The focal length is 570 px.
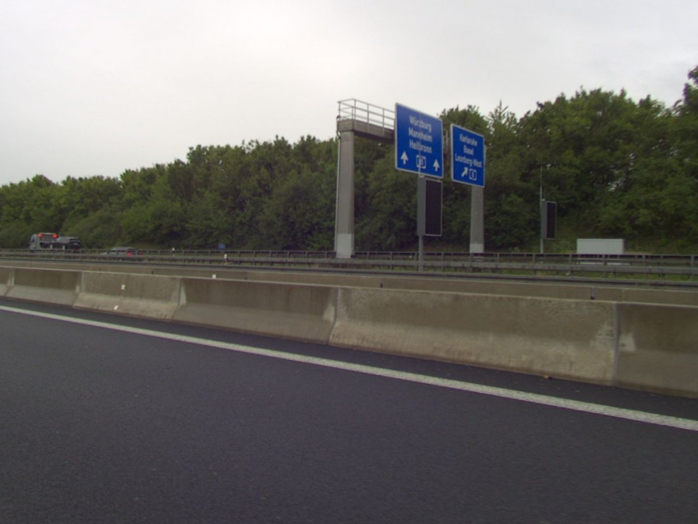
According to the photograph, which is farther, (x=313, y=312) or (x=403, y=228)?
(x=403, y=228)

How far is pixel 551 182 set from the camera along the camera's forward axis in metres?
44.2

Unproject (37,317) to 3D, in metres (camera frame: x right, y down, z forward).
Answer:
(-6.18, 1.10, 10.82)

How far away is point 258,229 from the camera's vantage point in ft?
197

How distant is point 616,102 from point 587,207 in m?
7.64

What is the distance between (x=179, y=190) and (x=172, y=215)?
202 inches

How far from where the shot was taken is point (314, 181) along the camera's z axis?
5376cm

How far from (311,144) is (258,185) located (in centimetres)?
744

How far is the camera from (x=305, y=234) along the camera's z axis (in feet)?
179

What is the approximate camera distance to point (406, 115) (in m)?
31.8

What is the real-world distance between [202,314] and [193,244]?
5642cm

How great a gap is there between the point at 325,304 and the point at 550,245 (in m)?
38.2

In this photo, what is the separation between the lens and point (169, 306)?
1031 cm

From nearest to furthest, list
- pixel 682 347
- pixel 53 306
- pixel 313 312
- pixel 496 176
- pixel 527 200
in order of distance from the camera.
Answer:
pixel 682 347
pixel 313 312
pixel 53 306
pixel 496 176
pixel 527 200

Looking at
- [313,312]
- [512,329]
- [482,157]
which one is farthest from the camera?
[482,157]

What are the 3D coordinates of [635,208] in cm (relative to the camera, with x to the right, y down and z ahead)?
(1943, -365, 4227)

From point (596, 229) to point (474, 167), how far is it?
10.7m

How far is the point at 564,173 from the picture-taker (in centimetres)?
4293

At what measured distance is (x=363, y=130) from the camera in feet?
95.1

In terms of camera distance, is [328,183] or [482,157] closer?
[482,157]

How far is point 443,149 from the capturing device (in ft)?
116

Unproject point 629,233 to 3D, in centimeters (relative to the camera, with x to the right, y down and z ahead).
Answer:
(1819, -188, 4050)

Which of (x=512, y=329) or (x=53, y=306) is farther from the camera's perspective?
(x=53, y=306)
